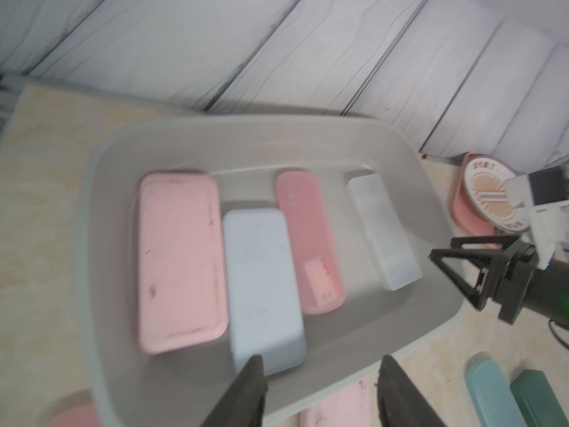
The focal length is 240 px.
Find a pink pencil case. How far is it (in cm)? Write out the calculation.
Location: (183, 300)
Endpoints: (182, 173), (183, 346)
Size in the image = √((183 - 182)² + (346 - 173)²) = 173 px
Actual size ≈ 20.6 cm
Distance from the camera = focal length × actual size / size in the image = 240 × 20.6 / 173 = 28.6 cm
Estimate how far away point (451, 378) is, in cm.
39.9
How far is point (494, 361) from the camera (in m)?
0.43
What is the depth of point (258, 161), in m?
0.39
